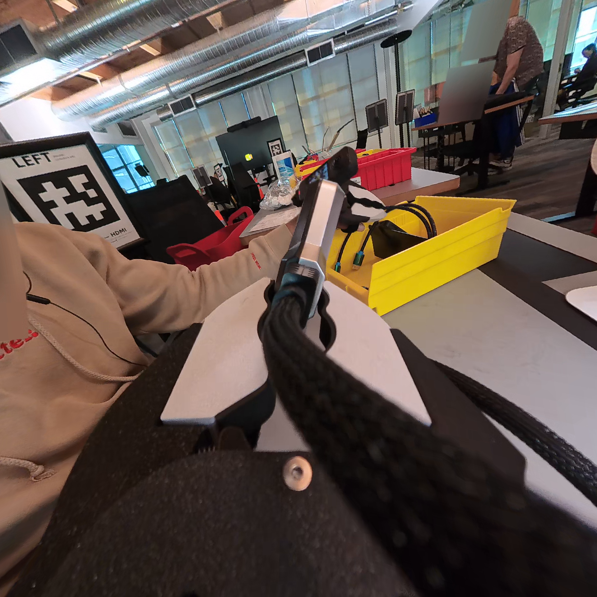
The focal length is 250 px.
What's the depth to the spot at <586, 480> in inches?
2.7 inches.
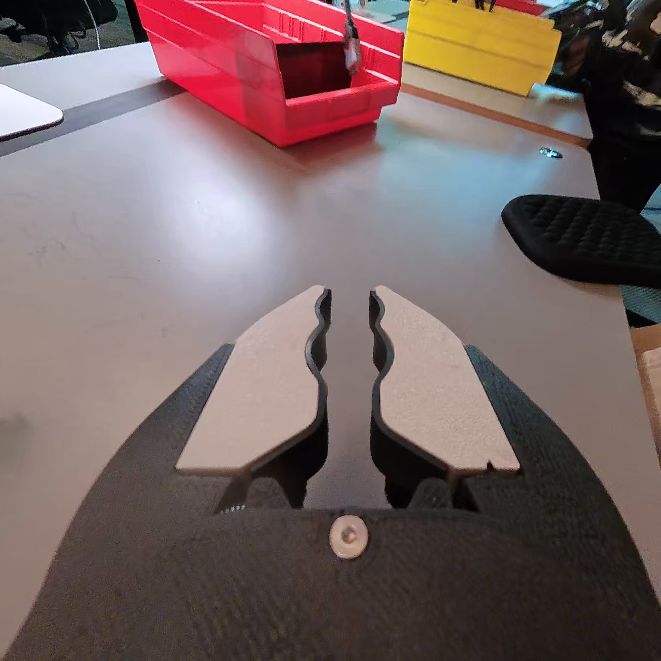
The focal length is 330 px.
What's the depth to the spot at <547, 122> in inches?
20.7 inches.
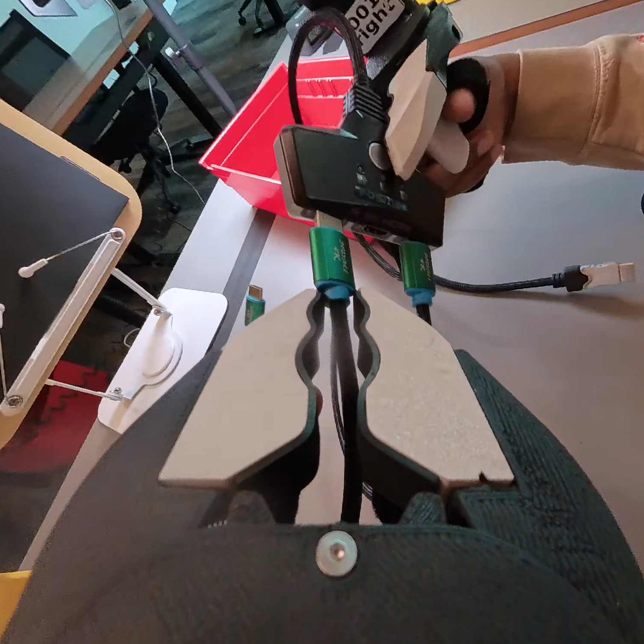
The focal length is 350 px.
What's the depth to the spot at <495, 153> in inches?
9.5 inches.
